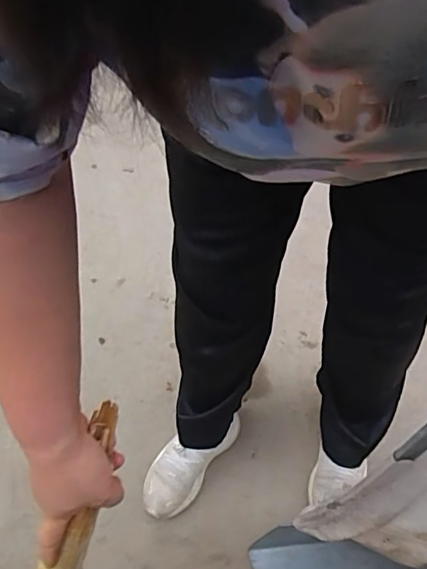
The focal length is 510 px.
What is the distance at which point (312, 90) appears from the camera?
216 mm

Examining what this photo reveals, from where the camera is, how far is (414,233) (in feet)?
2.047

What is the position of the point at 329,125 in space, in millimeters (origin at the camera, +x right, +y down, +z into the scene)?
(52, -72, 231)

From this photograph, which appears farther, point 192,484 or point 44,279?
point 192,484

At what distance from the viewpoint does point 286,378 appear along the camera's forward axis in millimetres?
1153

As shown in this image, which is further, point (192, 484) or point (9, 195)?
point (192, 484)

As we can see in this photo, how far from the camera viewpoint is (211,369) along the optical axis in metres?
0.767

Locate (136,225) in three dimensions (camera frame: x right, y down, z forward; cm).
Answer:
(-20.5, -15.5, 134.6)

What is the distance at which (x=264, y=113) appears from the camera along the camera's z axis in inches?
9.21

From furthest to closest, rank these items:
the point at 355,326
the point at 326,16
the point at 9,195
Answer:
the point at 355,326 → the point at 9,195 → the point at 326,16

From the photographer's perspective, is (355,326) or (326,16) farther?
(355,326)

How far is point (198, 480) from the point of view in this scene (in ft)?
3.057

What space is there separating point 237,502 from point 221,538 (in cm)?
7.2

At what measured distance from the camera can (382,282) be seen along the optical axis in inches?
26.15

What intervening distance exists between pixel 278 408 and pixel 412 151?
907 millimetres

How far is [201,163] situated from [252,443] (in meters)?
0.625

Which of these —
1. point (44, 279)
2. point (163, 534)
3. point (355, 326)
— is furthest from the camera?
point (163, 534)

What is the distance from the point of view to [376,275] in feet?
2.178

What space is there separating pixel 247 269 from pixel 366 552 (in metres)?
0.560

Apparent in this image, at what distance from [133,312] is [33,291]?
2.993 feet

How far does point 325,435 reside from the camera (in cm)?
93.0

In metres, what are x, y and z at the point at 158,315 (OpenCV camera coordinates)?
(-0.138, 0.080, 1.279)

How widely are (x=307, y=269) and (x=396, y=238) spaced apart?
695 mm
